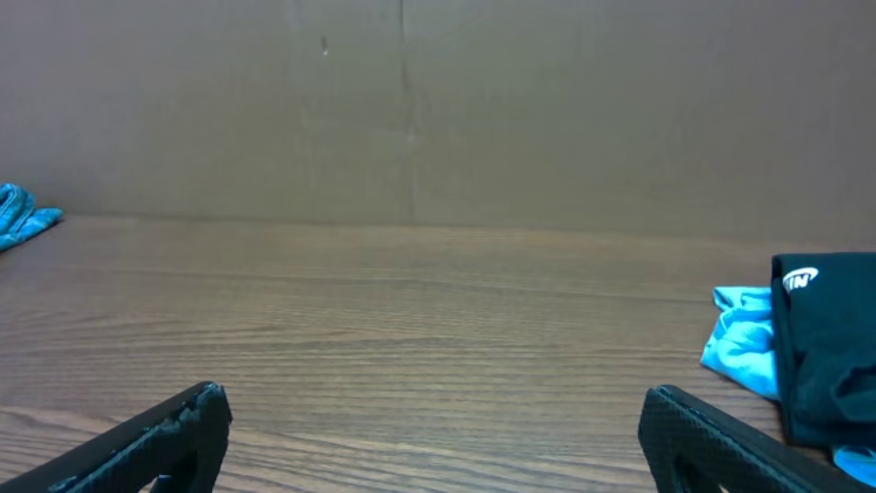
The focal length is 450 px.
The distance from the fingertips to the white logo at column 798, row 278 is 15.3in.
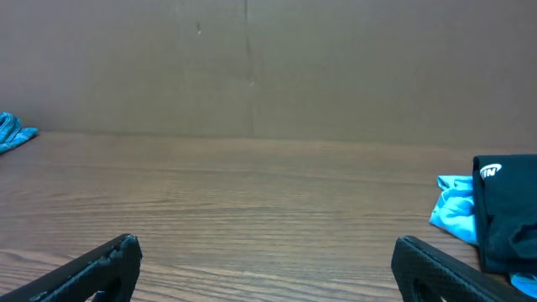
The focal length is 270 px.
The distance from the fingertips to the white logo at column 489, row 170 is 15.3in.
